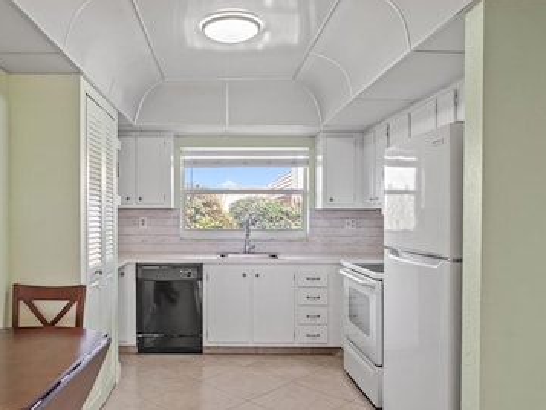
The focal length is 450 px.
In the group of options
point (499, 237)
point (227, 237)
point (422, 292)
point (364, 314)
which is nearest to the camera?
point (499, 237)

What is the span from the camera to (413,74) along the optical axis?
8.90 feet

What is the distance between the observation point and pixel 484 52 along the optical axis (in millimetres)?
1806

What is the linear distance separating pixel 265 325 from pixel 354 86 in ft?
7.39

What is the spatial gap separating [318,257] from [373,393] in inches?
63.9

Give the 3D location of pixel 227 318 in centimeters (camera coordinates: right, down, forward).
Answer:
(-45, 108, 415)

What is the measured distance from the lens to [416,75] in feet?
8.99

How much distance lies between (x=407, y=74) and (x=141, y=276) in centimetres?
278

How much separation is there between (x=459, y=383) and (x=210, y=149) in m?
3.31

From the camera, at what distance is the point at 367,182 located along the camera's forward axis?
447 centimetres

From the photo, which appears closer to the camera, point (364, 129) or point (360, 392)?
point (360, 392)

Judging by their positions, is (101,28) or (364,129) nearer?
(101,28)

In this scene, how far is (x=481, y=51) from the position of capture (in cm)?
182

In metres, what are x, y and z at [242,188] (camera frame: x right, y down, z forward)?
(-0.35, -0.16, 4.77)

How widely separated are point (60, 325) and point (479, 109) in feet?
7.71

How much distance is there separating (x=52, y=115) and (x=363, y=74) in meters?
1.94

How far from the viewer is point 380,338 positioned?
3.05m

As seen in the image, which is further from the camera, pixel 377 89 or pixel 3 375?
pixel 377 89

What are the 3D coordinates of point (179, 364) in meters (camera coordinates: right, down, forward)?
(-0.83, 1.41, 3.82)

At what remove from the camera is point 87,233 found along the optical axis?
8.60ft

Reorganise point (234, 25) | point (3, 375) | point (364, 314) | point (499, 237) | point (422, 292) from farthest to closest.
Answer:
point (364, 314) > point (234, 25) > point (422, 292) > point (499, 237) > point (3, 375)

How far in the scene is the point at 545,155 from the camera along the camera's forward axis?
182 centimetres

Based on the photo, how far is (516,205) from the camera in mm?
1802
